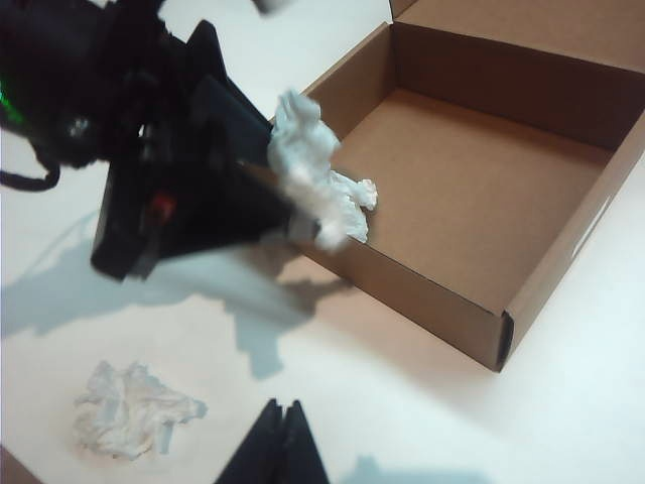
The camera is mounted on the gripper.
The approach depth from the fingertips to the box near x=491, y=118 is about 30cm.
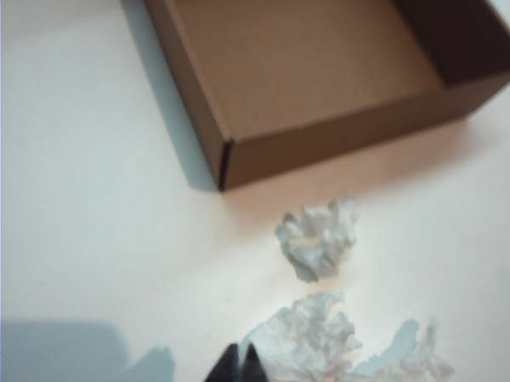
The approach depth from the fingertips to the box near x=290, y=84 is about 21cm.
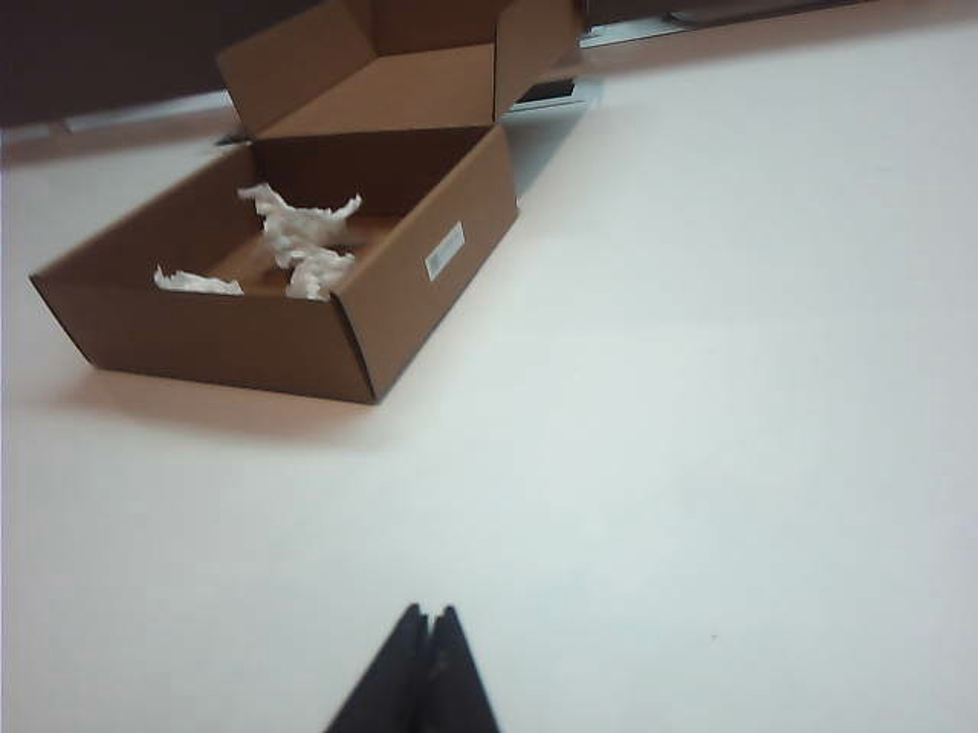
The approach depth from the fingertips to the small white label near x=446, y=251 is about 28cm.
